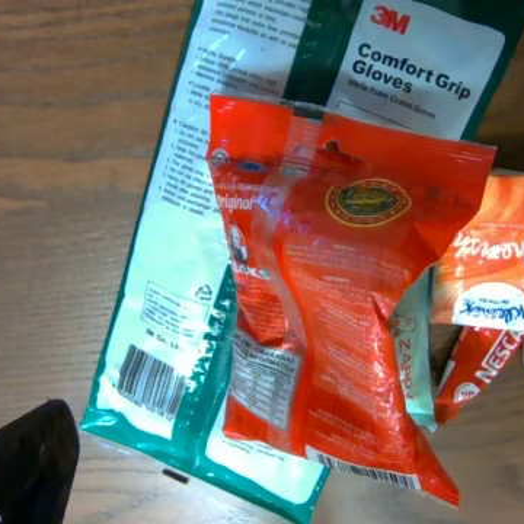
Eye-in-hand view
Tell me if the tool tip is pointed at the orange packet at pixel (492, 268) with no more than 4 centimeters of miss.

Nope.

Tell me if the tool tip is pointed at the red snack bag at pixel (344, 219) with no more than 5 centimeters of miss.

Yep.

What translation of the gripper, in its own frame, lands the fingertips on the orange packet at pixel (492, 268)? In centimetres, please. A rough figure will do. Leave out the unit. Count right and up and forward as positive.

(9, -2, 12)

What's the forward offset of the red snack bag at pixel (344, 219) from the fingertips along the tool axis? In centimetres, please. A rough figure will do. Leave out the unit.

8

